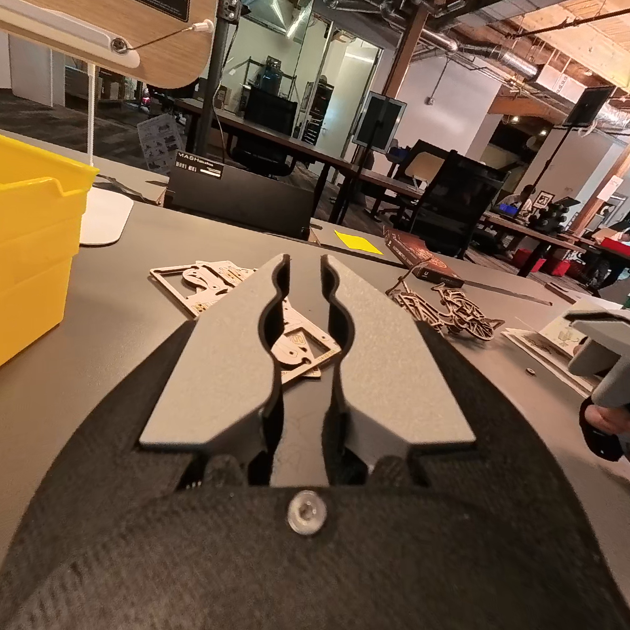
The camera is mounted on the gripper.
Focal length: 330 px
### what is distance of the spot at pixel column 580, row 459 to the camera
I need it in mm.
Somewhere near 284 mm.

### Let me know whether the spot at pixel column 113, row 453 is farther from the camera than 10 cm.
No.

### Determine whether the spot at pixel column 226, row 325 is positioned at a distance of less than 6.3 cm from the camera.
No.

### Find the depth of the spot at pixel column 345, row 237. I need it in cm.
Close to 62.7 cm.

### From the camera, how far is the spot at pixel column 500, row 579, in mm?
Estimated at 47 mm.

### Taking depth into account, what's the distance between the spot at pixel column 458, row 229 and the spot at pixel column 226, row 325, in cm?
About 248.8 cm.

